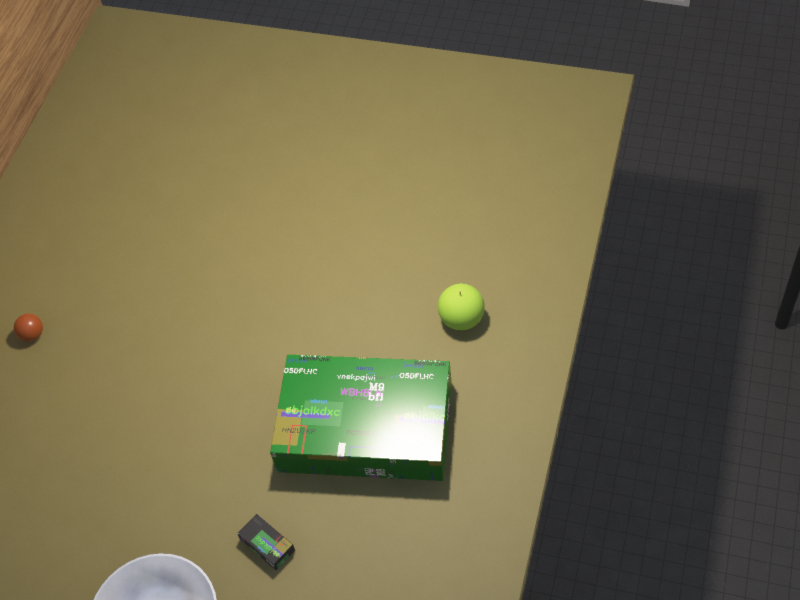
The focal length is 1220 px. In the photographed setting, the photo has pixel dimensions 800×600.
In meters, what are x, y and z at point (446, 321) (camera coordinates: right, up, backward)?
(0.068, -0.031, -1.776)

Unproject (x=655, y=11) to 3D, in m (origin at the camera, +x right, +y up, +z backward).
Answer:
(0.674, 0.761, -3.214)

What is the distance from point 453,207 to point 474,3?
150.4 centimetres

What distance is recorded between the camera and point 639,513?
2.43m

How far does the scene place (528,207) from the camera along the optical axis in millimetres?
1924

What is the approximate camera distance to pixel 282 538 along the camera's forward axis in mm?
1621

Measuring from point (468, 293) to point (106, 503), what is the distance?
59.0 centimetres

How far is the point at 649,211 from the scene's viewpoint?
2849 mm

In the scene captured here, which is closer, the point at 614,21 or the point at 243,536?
the point at 243,536

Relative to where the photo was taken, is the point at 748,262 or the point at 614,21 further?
the point at 614,21

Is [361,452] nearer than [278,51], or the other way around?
[361,452]

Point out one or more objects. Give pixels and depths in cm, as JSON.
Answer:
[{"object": "ball", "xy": [28, 327], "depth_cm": 182.6}]

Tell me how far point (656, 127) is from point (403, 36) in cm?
72.3

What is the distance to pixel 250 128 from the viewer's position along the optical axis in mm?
2066

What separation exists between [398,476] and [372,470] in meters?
0.04

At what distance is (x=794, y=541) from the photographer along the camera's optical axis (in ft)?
7.79

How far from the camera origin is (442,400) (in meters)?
1.67

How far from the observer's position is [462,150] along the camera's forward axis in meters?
2.00
